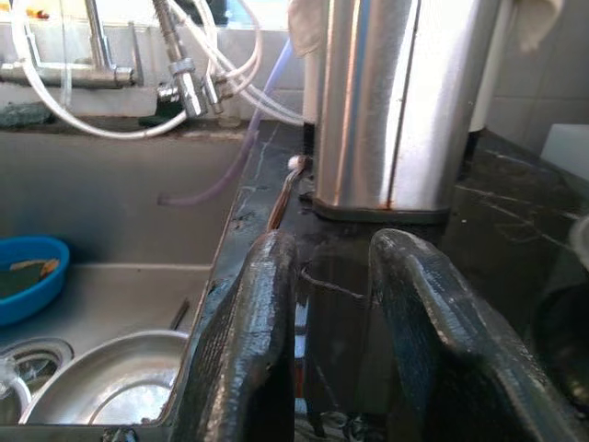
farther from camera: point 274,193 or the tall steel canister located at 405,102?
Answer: point 274,193
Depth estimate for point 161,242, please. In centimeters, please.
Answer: 59.4cm
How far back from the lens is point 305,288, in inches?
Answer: 8.3in
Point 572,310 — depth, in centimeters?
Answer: 20.0cm
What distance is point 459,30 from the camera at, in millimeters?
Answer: 223mm
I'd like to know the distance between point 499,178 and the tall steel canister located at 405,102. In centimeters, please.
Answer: 20.0cm
